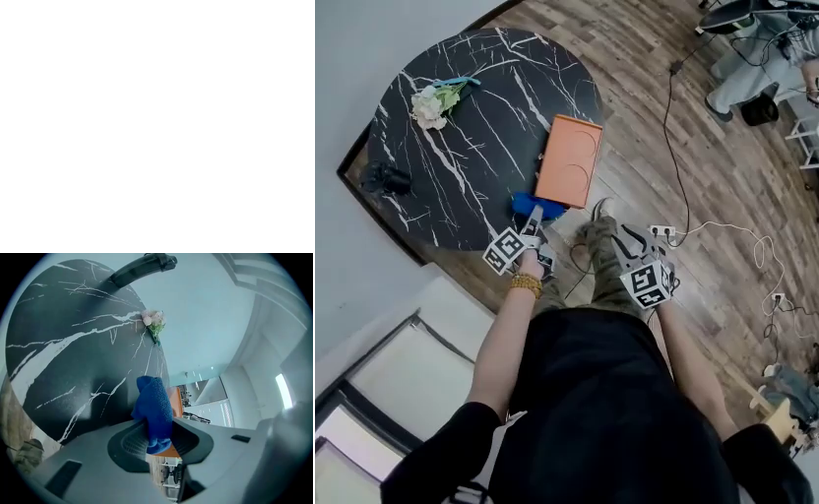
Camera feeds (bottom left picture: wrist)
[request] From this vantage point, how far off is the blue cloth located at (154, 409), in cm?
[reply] Roughly 8.1 centimetres
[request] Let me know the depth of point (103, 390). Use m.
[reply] Roughly 0.088 metres
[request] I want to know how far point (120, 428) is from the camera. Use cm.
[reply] Roughly 6.2 centimetres
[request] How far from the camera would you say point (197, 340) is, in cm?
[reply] Roughly 119.8 centimetres
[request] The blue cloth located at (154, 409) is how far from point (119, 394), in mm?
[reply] Roughly 70 millimetres
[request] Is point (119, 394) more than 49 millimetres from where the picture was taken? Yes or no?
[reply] Yes
